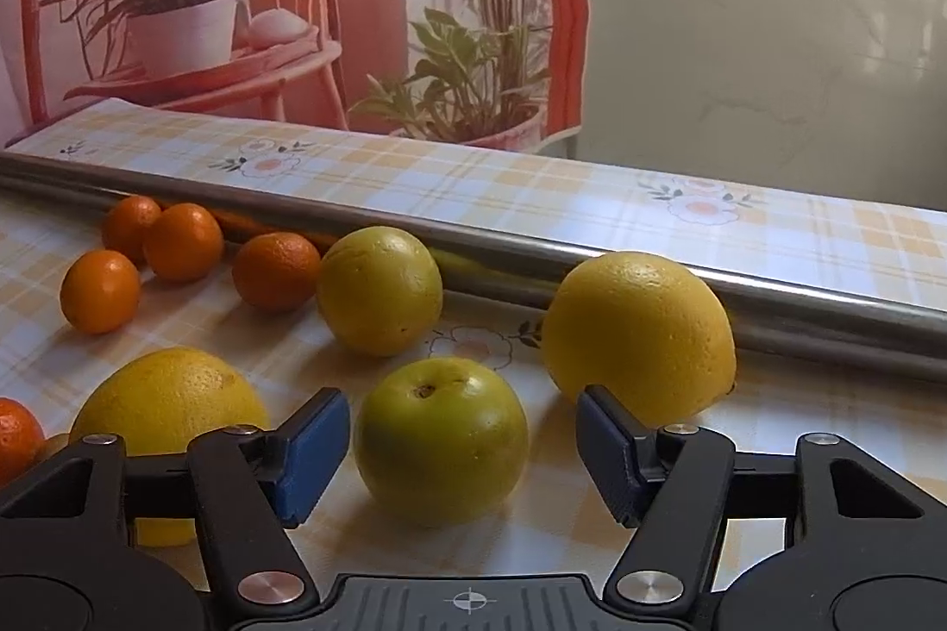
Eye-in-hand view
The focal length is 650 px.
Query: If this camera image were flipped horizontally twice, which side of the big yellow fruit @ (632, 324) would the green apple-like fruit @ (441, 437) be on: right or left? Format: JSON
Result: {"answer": "left"}
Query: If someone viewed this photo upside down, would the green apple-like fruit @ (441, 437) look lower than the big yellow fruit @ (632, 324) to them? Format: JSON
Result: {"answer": "no"}
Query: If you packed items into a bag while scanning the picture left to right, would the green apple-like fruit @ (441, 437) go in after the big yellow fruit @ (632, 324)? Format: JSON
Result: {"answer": "no"}
